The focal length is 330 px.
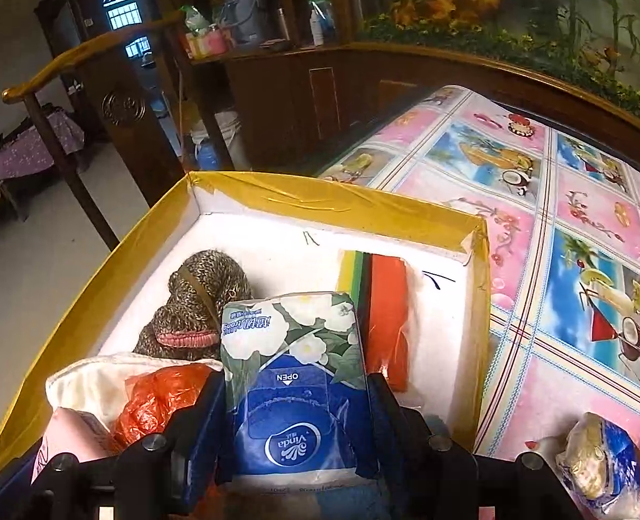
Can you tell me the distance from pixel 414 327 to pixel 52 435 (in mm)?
195

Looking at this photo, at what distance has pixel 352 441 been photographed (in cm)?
9.1

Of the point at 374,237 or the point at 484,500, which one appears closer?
the point at 484,500

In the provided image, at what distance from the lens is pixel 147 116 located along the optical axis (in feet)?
2.08

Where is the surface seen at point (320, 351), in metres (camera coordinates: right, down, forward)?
(0.000, 0.032, 0.112)

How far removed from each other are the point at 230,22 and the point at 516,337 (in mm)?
1644

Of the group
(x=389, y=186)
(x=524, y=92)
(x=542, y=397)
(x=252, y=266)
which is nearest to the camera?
(x=542, y=397)

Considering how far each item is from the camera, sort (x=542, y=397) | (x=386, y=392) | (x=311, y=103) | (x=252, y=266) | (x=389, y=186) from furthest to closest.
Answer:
1. (x=311, y=103)
2. (x=389, y=186)
3. (x=252, y=266)
4. (x=542, y=397)
5. (x=386, y=392)

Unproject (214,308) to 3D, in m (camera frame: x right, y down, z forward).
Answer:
(-0.055, 0.025, 0.162)

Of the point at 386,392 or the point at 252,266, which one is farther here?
the point at 252,266

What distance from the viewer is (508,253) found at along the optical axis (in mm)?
230

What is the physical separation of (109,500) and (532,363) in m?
0.22

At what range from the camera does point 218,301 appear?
16.4 cm

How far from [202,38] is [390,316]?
1887 millimetres

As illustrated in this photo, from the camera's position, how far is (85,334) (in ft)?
0.57

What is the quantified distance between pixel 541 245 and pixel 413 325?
155mm

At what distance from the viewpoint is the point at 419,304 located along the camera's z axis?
0.644ft

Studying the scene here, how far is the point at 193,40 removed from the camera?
142.7 cm

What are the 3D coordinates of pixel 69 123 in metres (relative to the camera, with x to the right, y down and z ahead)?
(-2.464, -1.487, 2.346)

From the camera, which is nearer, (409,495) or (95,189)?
(409,495)

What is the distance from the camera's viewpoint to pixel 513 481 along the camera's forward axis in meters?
0.06

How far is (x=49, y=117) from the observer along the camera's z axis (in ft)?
7.36

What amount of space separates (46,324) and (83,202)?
1.24 meters
